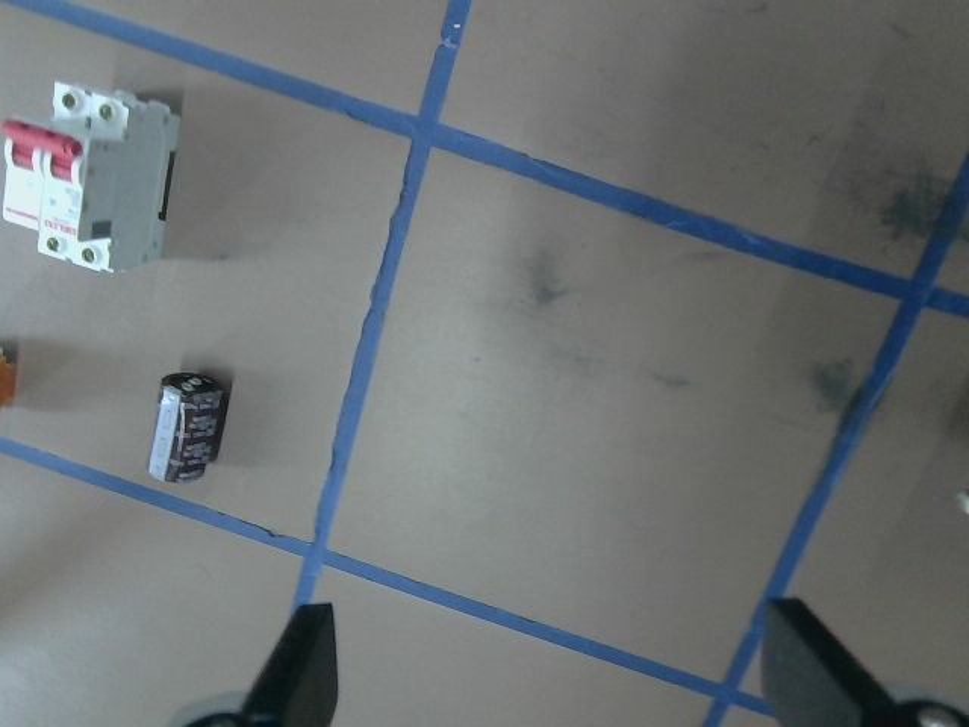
If the image were mirrored left to right before planning, on which side, left or right, would the white circuit breaker located at column 88, row 170 appear?
Answer:
right
Is the white circuit breaker located at column 88, row 170 more or less of a hazard to an arm working on the left side of the view than to one on the right?
Answer:
more
